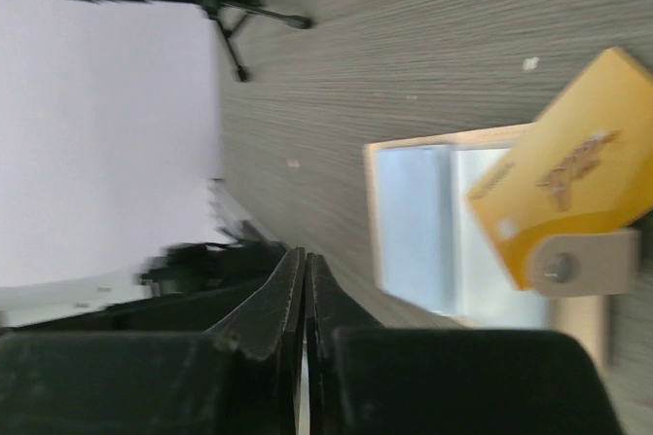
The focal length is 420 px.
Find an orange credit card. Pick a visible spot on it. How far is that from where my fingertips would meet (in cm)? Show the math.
Where the fingertips would meet: at (303, 261), depth ~ 14.9 cm
Orange credit card: at (617, 146), depth ~ 14.5 cm
Ahead = object depth - fingertip depth = 14.5 - 14.9 = -0.4 cm
Right of the fingertips ~ 11.0 cm
Down from the fingertips ~ -4.0 cm
Distance = sqrt(ahead**2 + right**2 + down**2) = sqrt((-0.4)**2 + 11.0**2 + (-4.0)**2) = 11.7 cm
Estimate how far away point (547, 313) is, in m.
0.177
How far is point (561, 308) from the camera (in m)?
0.171
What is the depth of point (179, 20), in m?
0.687
